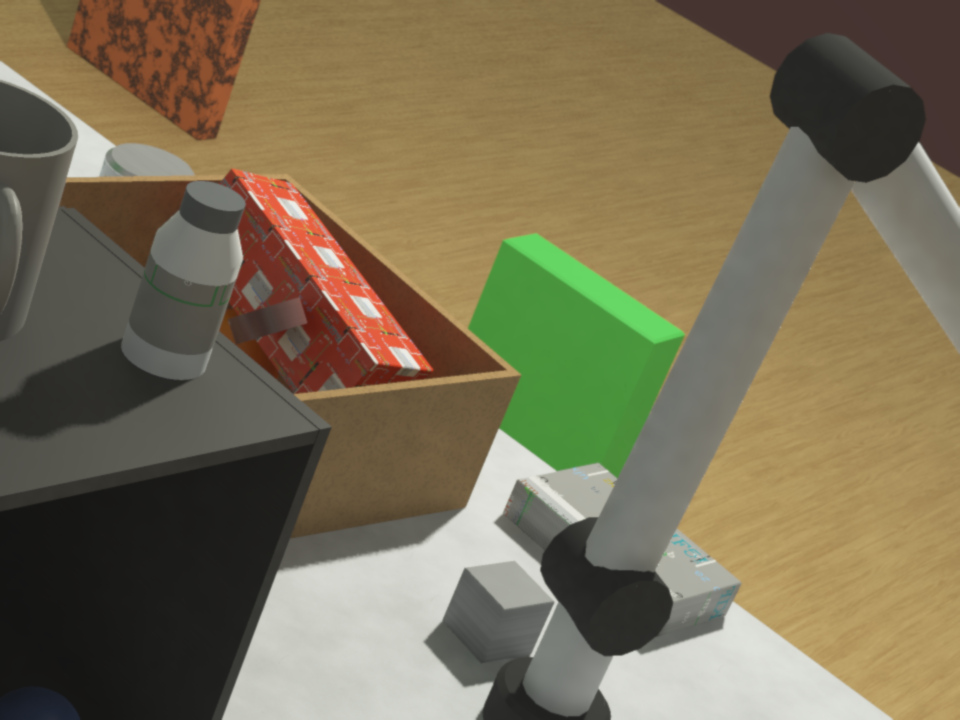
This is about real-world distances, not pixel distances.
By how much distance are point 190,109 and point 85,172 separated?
2.463 meters

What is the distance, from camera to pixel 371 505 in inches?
57.64

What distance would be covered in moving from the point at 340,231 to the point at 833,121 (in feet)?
1.944

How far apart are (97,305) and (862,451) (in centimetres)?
316.4

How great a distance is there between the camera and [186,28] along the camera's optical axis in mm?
4216

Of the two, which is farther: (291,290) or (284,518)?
(291,290)

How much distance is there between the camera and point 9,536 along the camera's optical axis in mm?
1220

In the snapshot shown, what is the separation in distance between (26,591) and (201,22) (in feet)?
10.171

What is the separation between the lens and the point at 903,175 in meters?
1.147

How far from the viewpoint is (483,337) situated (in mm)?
2966

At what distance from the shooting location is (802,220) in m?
1.143

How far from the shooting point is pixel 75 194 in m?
1.518

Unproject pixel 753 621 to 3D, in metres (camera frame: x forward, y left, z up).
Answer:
(1.549, -0.207, -0.198)

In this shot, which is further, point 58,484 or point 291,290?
point 291,290

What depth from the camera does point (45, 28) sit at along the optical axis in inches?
176.96

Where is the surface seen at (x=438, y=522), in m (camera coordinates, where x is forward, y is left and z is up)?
(1.512, 0.031, -0.120)

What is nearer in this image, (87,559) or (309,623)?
(87,559)
